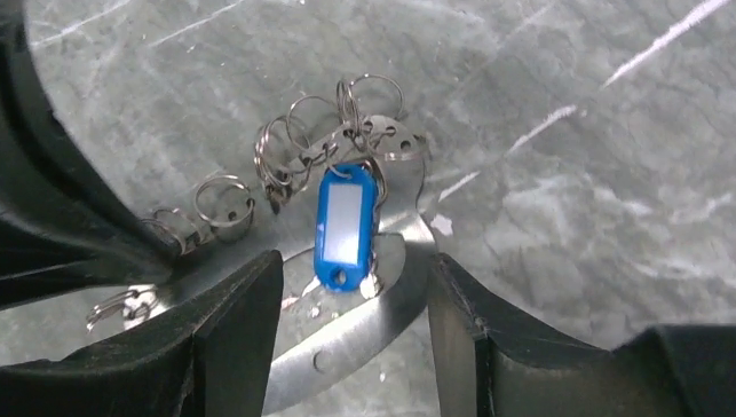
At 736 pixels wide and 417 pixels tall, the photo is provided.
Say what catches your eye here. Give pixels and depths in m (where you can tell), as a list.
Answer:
- blue tag [346, 225]: 0.187 m
- keyring band [338, 347]

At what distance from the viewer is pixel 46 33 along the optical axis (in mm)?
259

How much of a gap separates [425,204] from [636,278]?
75 millimetres

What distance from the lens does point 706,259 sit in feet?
0.511

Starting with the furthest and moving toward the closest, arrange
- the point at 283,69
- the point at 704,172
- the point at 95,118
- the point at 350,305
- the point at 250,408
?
the point at 95,118, the point at 283,69, the point at 350,305, the point at 704,172, the point at 250,408

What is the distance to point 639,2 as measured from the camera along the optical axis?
0.559ft

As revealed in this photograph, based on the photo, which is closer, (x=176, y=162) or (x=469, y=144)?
(x=469, y=144)

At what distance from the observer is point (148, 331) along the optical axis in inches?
3.42

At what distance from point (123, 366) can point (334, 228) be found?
0.125 metres

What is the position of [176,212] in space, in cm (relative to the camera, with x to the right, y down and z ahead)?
(-8.4, 0.2, 22.0)

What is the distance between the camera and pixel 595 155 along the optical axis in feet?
0.557

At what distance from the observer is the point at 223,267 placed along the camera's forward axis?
0.689ft

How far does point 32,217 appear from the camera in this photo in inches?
5.19

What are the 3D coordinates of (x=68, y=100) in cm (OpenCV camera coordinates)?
(-15.1, -5.4, 24.9)

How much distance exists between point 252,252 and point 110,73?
0.394ft

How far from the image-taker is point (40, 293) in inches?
6.99

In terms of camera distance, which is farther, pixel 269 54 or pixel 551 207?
pixel 269 54

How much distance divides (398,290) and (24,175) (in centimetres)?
12.2
